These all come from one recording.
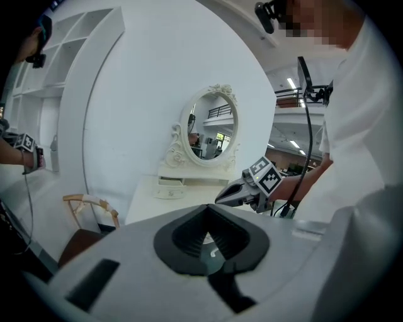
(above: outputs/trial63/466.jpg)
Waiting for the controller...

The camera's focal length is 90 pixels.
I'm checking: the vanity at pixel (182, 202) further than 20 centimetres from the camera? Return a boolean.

true

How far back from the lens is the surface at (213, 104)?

77.6 centimetres

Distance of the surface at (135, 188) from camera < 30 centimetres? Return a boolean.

false

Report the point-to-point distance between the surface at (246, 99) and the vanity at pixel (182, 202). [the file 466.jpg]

113.9 centimetres

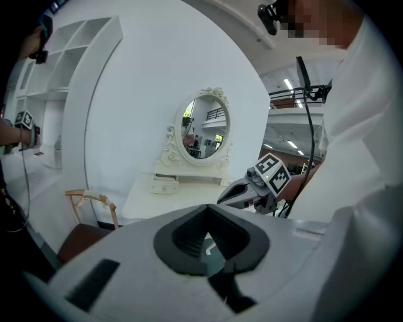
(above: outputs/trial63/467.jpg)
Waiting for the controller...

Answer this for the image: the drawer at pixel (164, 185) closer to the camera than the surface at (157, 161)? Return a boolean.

true

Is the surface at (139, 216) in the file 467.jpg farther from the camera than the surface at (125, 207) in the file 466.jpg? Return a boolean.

false

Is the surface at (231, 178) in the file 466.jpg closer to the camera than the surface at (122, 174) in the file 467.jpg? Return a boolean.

false

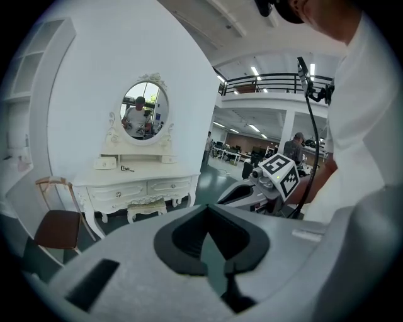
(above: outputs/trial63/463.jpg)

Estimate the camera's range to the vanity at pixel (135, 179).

56.7 centimetres

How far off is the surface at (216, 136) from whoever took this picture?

574.1 centimetres

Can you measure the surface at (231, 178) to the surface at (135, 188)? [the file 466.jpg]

88.1 centimetres

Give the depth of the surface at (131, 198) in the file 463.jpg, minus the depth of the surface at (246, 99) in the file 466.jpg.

-31.2 centimetres

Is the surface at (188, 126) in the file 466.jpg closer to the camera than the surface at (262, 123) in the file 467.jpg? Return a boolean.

true

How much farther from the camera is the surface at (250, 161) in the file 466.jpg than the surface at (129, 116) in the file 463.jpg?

41.5 centimetres

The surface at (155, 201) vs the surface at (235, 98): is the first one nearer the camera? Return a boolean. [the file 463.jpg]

true

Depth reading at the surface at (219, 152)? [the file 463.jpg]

615.1 centimetres

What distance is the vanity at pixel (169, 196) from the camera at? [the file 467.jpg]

54.8 centimetres

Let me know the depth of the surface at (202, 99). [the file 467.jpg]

77.5 centimetres

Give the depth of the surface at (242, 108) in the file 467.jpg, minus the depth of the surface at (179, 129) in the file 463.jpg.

-17.8 centimetres

